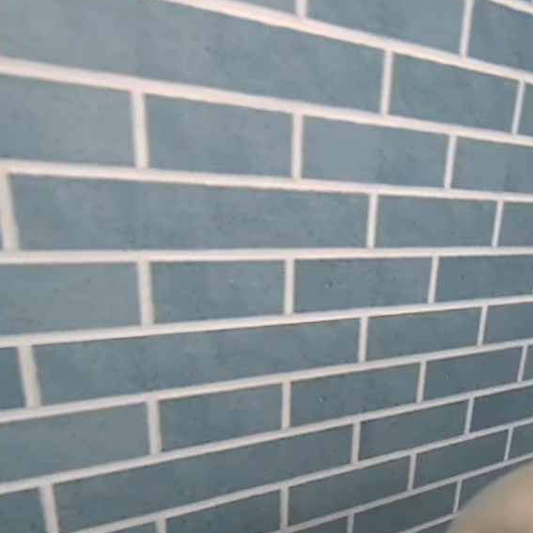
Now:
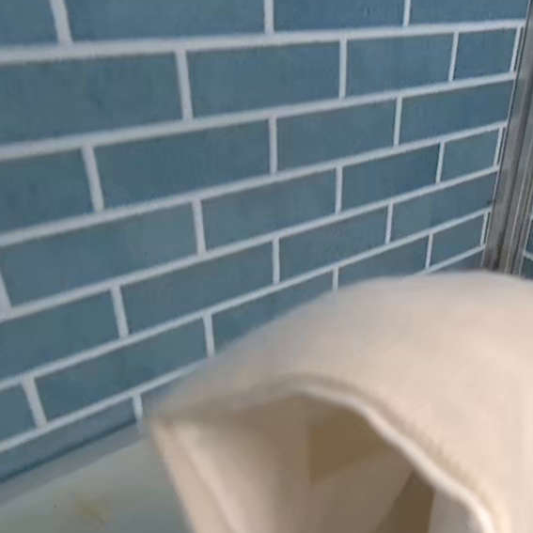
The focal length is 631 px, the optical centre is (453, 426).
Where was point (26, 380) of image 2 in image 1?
out of view
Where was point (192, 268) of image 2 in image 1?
out of view
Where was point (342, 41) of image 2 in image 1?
[511, 425]
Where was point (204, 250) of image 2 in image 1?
out of view
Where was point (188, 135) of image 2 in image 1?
[408, 495]
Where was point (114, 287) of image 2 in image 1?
out of view
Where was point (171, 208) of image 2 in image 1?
out of view
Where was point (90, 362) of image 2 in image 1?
out of view
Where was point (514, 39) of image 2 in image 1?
out of view
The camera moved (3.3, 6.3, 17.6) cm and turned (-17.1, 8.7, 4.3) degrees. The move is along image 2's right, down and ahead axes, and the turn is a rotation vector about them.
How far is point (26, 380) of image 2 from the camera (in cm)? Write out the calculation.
Match in image 1: out of view, so can't triangulate
Depth by eye ~ 38.8 cm
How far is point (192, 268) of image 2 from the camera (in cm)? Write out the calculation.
Match in image 1: out of view, so can't triangulate
Depth by eye ~ 44.4 cm
